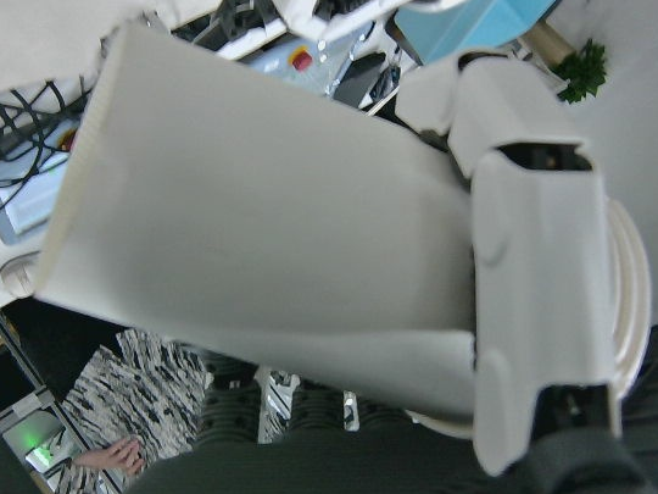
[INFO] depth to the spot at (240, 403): 0.151m.
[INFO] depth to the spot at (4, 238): 0.822m.
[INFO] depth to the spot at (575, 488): 0.064m.
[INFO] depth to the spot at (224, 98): 0.096m.
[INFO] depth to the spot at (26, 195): 0.754m.
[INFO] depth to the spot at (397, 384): 0.113m.
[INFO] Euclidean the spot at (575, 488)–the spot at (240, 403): 0.102m.
